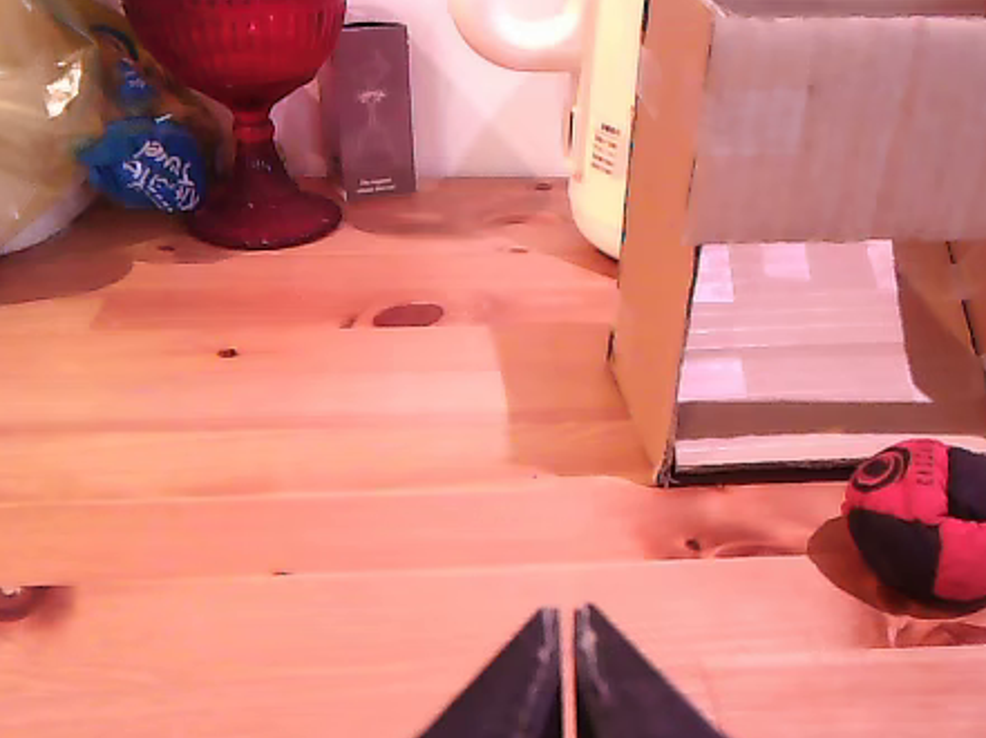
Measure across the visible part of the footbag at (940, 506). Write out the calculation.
Physical span ≈ 5.3 cm
Endpoints: (909, 598), (960, 447)
Span in pixels = √((960 − 909)² + (598 − 447)²) = 159 px
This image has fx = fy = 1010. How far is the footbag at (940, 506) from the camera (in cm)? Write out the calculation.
Depth = focal length × physical span / span in pixels = 1010 × 5.3 / 159 = 33.7 cm
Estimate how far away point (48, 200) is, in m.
0.569
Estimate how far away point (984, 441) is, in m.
0.396
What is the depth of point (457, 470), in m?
0.393
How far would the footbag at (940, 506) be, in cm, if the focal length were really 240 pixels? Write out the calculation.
Depth = focal length × physical span / span in pixels = 240 × 5.3 / 159 = 8.0 cm
